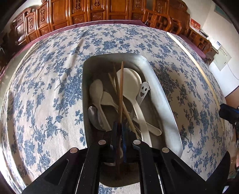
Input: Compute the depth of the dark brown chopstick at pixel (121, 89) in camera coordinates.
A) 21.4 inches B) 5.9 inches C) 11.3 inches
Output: B
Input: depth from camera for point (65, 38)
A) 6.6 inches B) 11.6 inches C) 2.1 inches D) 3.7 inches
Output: B
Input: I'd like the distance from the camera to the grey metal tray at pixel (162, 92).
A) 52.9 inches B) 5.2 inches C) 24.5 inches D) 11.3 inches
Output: B
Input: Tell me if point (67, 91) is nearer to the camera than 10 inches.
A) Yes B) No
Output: A
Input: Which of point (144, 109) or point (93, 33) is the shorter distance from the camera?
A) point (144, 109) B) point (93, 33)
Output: A
